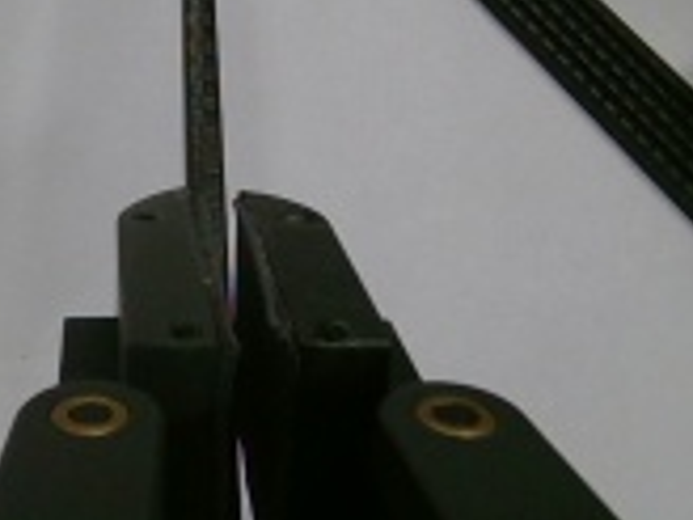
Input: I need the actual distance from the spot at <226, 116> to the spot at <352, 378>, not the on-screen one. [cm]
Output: 10.5 centimeters
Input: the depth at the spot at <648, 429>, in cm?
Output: 19.5 centimeters
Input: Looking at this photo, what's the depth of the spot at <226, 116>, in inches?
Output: 6.9 inches
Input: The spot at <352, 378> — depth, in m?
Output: 0.079 meters
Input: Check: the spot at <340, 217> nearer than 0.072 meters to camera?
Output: No
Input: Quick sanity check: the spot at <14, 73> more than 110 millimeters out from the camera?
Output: Yes
